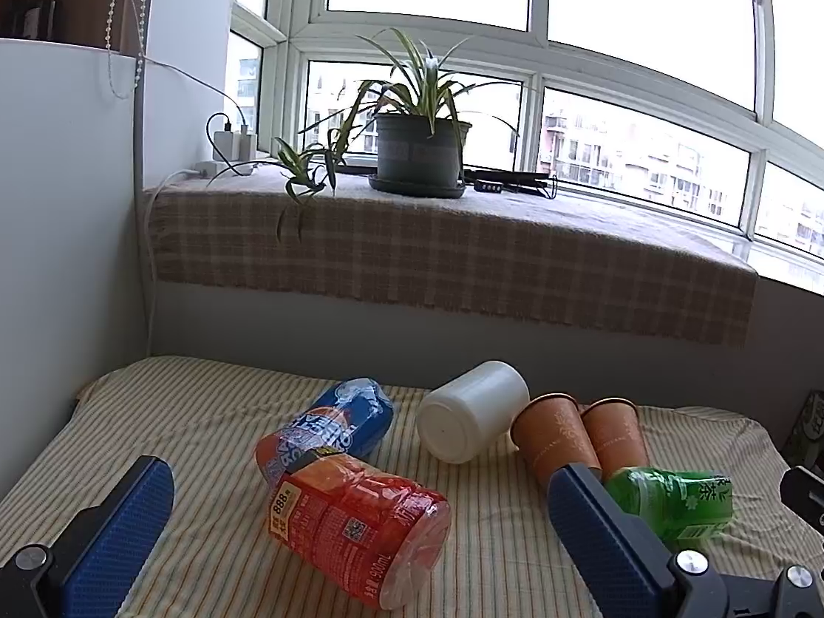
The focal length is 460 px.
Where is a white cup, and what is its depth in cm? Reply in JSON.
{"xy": [467, 412], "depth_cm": 36.8}
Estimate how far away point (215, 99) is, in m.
0.711
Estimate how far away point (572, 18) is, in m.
0.978
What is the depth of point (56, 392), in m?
0.449
